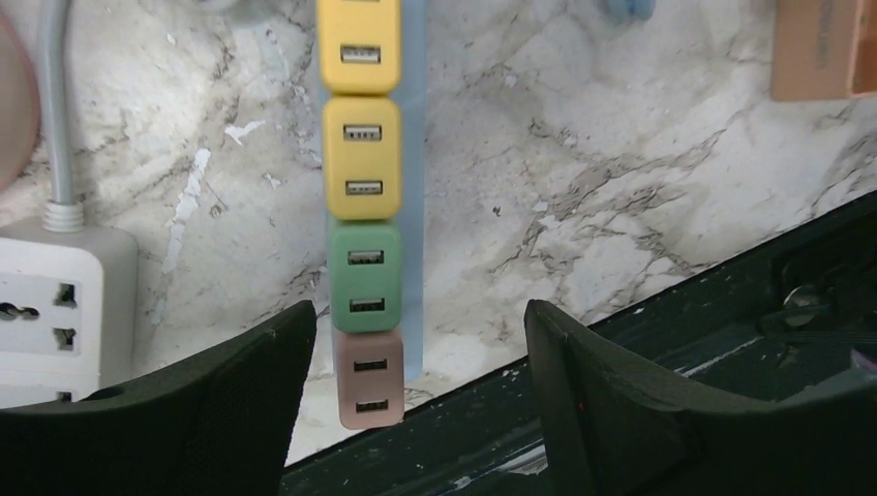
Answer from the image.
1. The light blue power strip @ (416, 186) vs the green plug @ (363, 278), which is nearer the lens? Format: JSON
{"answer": "green plug"}
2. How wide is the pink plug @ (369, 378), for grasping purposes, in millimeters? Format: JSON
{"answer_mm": 25}
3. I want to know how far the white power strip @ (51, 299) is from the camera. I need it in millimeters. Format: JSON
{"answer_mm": 178}
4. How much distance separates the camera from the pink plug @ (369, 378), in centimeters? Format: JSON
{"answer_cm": 17.0}
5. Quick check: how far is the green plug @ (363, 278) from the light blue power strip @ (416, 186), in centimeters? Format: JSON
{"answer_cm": 5.9}
